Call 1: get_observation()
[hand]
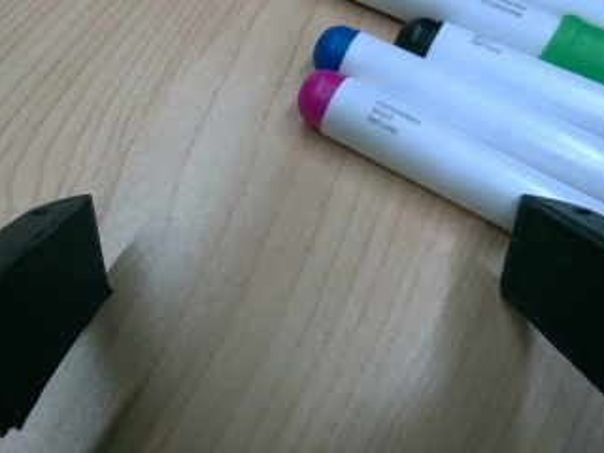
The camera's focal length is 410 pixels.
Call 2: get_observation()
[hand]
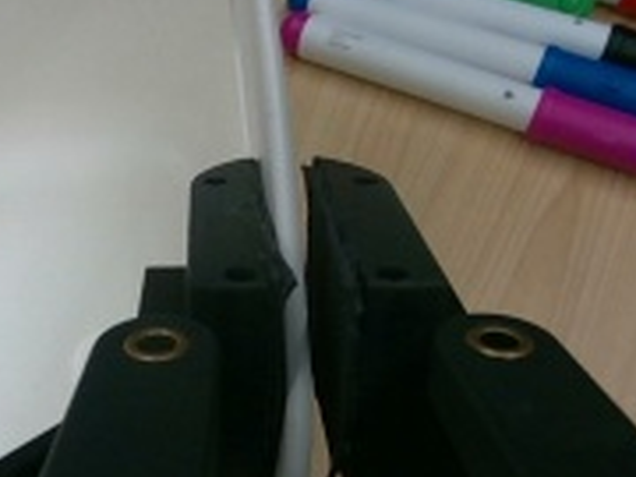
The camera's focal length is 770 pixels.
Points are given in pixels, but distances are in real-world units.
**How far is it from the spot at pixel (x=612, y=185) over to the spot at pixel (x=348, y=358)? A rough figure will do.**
Roughly 192 mm in a straight line.

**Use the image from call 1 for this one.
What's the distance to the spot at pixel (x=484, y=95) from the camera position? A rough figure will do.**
I'd estimate 125 mm.

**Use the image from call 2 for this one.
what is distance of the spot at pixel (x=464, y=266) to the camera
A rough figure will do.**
Around 237 mm.

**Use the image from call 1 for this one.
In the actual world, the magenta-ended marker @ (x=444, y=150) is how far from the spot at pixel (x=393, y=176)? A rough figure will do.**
I get 24 mm.

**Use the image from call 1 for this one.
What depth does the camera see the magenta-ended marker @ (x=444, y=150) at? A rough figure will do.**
It's roughly 111 mm from the lens.

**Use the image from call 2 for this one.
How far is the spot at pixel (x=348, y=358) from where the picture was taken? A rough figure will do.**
Around 86 mm.

